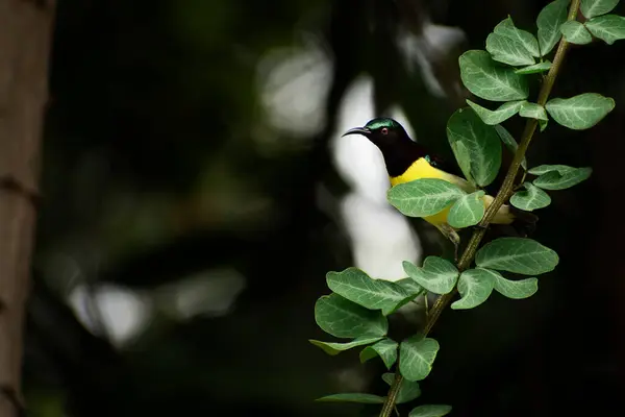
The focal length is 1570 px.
Give me the depth of the bird. In cm, please. Answer in JSON. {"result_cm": 72.1}
Please report the distance between the lens and pixel 421,163. In cm, please. Answer in JSON. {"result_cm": 72.1}
Estimate how far the green leaf at pixel 368,290 lies from the bird at pixel 426,167 in the physical scene. In cm, please. Answer in JSON. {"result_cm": 14.3}
How much is the distance from pixel 492,130 to pixel 419,352? In cm, please. Answer in JSON. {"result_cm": 9.1}
What's the range from the camera to pixel 419,352? In cm, please. Answer in JSON. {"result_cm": 58.0}
Give me the range from the camera to the green leaf at pixel 368,290. In cm, please. Answer in JSON. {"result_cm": 59.0}
Camera distance of pixel 489,280? In cm, please. Answer in JSON. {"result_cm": 57.8}
Estimate how far pixel 421,163 lies from pixel 489,280 in the physical scene. In cm, please. Answer in JSON. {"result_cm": 15.1}
